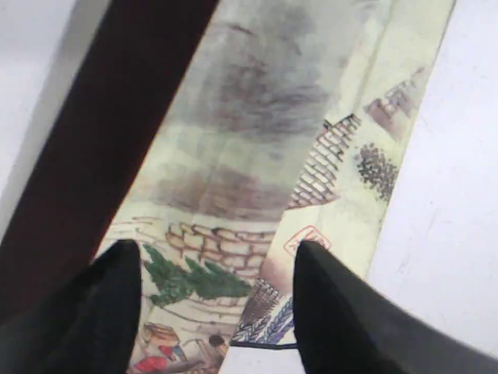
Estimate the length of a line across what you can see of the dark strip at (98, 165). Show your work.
Actual span: about 2.5 cm
Endpoints: (47, 142), (132, 181)
Span in the image = sqrt((132 - 47)^2 + (181 - 142)^2) = 94 px
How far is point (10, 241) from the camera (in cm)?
14.3
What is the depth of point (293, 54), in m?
0.106
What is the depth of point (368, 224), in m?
0.170
